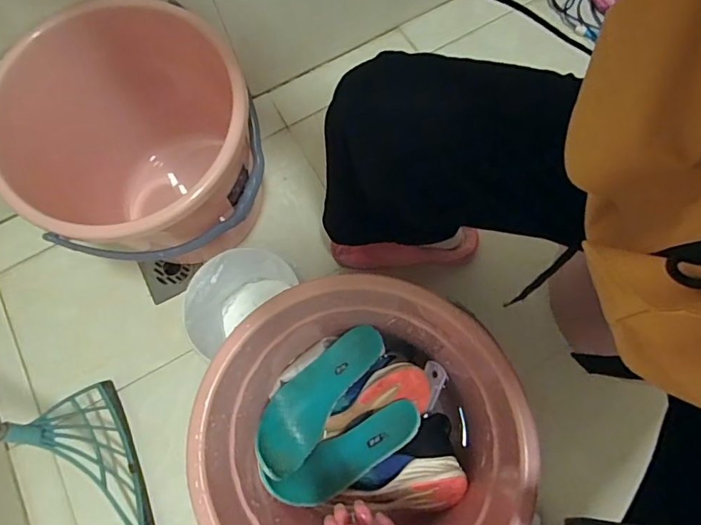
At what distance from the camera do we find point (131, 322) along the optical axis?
81.4 cm

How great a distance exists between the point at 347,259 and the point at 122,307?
1.320 ft

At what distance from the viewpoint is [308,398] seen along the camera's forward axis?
63.3cm

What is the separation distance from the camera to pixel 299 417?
63.0 cm

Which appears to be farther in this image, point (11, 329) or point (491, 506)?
point (11, 329)

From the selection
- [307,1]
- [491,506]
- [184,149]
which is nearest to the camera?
[491,506]

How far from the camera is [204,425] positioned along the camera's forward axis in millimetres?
468

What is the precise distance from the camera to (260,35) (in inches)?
30.76

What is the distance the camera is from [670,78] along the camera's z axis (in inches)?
7.71

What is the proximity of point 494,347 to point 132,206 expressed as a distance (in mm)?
665

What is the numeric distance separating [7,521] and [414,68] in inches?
32.54

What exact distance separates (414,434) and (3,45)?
69.3 centimetres

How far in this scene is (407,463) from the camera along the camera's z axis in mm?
575

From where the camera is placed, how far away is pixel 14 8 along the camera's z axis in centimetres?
56.2

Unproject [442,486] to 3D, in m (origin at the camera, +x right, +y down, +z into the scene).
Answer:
(0.106, 0.259, 0.554)

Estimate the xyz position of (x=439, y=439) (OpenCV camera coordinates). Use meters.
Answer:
(0.116, 0.230, 0.620)

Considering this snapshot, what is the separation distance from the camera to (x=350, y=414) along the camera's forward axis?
62.7 cm

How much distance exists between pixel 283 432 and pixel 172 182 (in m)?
0.489

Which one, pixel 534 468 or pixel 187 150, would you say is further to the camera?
pixel 187 150

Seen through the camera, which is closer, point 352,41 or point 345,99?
point 345,99

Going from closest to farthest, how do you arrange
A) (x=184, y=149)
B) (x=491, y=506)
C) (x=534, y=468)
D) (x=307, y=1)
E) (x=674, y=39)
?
(x=674, y=39)
(x=534, y=468)
(x=491, y=506)
(x=307, y=1)
(x=184, y=149)

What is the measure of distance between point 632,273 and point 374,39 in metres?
0.812

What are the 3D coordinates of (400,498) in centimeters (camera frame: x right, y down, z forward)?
(6.0, 28.4, 57.8)
